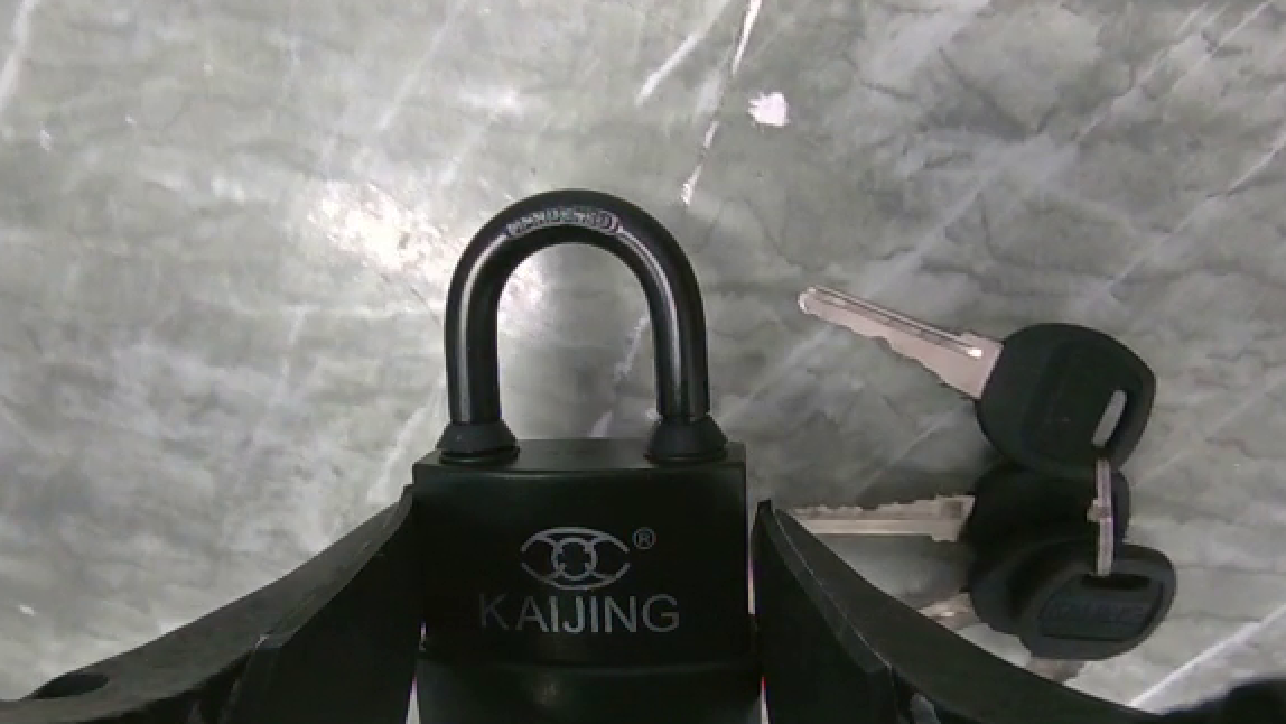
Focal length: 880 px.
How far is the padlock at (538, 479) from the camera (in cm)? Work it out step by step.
Actual size ~ 5.1 cm
Edges: (414, 482), (744, 475)
Size in the image = sqrt((744 - 414)**2 + (482 - 475)**2) = 330 px
Distance from the camera = focal length * actual size / size in the image = 880 * 5.1 / 330 = 13.6 cm
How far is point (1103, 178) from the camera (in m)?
0.148
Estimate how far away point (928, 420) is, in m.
0.168
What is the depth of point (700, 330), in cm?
13.5
